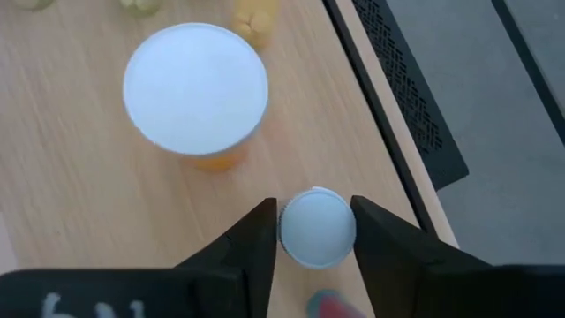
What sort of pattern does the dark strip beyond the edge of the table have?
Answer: Rows of small holes or perforations
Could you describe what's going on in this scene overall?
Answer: A black gripper has its two fingers on either side of a small round white cap above a light wooden tabletop. A larger white-capped orange bottle stands nearby, with a yellow container and other items partly in view at the top. Past the table's edge there is a dark perforated strip and a grey floor.
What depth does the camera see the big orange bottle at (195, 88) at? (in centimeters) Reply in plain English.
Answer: Its depth is about 8.9 centimeters.
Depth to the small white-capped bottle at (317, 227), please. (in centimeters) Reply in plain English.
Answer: Estimated at 9.7 centimeters.
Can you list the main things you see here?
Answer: White-capped bottles, a yellow container, black gripper fingers, a wooden tabletop, a dark perforated strip, grey floor
